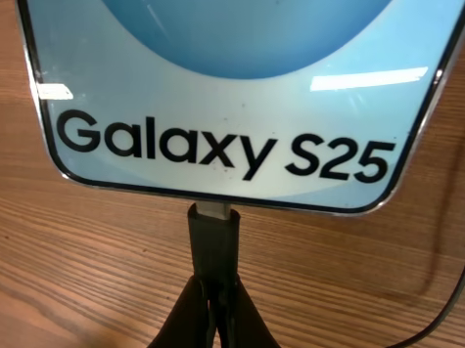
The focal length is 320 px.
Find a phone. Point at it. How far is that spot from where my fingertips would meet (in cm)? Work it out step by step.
Where the fingertips would meet: pixel (214, 289), depth ≈ 9.5 cm
Phone: pixel (250, 101), depth ≈ 5.6 cm
Forward = object depth - fingertip depth = 5.6 - 9.5 = -3.9 cm
Right of the fingertips ≈ 0.6 cm
Down from the fingertips ≈ -4.7 cm
Distance = √(forward² + right² + down²) = √((-3.9)² + 0.6² + (-4.7)²) = 6.1 cm
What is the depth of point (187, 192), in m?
0.07
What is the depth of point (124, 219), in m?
0.33
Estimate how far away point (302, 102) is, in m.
0.06
